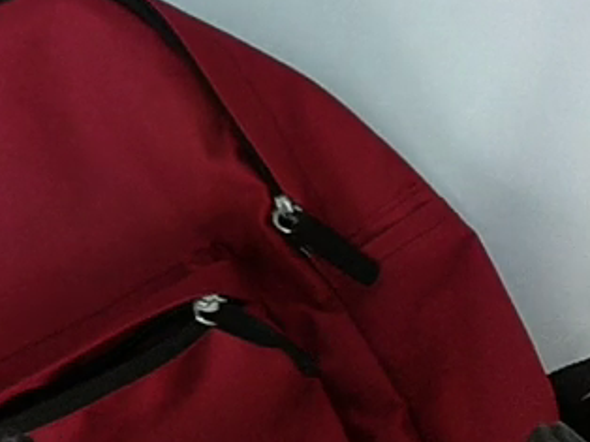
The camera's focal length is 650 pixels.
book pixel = no book in view
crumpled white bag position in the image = not in frame
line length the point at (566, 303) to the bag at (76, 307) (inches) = 9
